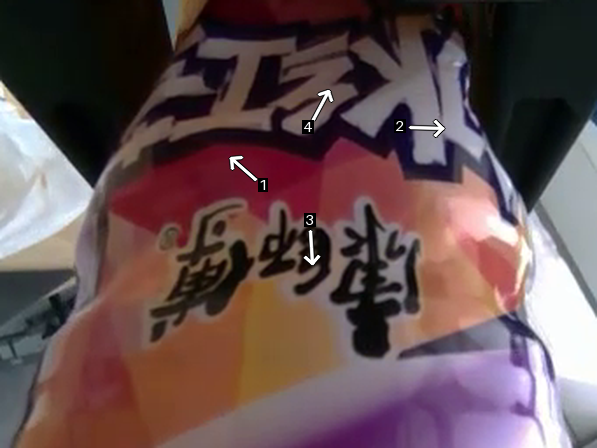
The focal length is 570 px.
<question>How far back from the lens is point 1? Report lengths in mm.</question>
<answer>66 mm</answer>
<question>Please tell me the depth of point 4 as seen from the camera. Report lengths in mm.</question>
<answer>69 mm</answer>
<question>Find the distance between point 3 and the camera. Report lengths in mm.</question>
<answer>58 mm</answer>
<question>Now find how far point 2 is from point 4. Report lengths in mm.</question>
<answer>14 mm</answer>
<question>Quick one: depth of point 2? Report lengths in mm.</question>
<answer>67 mm</answer>
